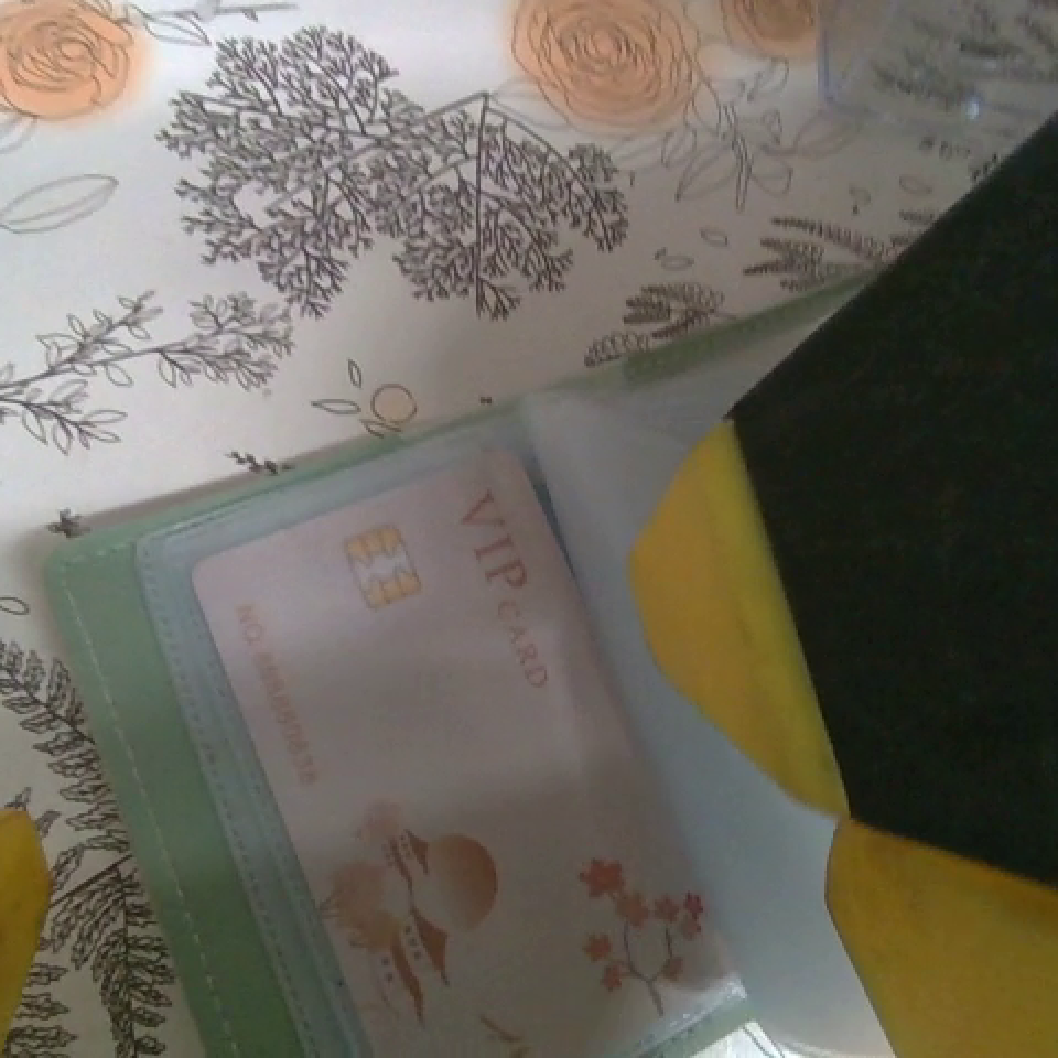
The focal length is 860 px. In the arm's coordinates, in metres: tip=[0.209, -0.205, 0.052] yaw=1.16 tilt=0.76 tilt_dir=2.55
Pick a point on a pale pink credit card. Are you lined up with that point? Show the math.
Pale pink credit card: at (404, 752)
Going straight down, the gripper lands at: (432, 831)
Error right in the image ≈ -0.003 m
Error up in the image ≈ 0.010 m
Image right, in the arm's axes = (cos(yaw), sin(yaw)) = (cos(1.16), sin(1.16)) = (0.399, 0.917)
Image up, in the arm's axes = (-sin(yaw), cos(yaw)) = (-0.917, 0.399)
Move = error right * image right + error up * image up = -0.003 * (0.399, 0.917) + 0.010 * (-0.917, 0.399) = (-0.010, 0.001) m
Target = tip + move = (0.209, -0.205) + (-0.010, 0.001) = (0.199, -0.204) m
Distance to move = sqrt((-0.010)^2 + 0.001^2) = 0.010 m
Lined up (within 0.02 m)? 0.010 < 0.02, so yes
